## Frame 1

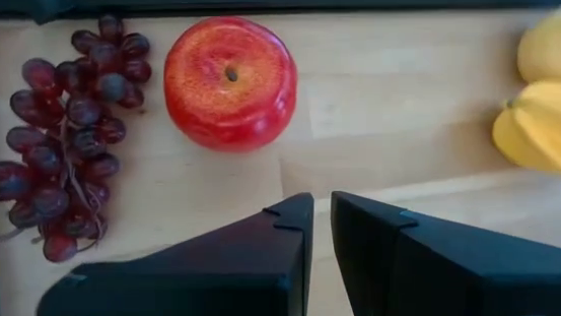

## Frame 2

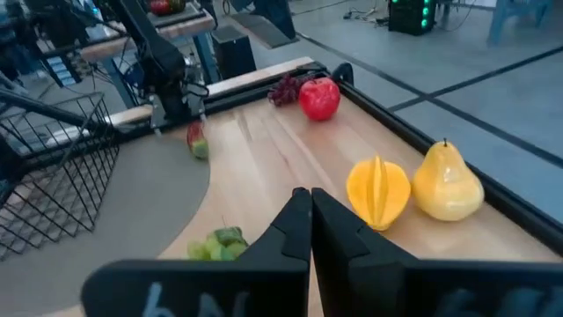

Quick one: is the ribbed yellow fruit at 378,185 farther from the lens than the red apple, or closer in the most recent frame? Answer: Closer.
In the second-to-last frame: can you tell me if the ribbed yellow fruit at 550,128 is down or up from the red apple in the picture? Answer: Down.
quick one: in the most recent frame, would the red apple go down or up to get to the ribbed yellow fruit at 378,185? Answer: Down.
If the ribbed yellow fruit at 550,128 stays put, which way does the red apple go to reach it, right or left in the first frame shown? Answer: Right.
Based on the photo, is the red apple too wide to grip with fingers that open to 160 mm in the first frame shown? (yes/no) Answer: No.
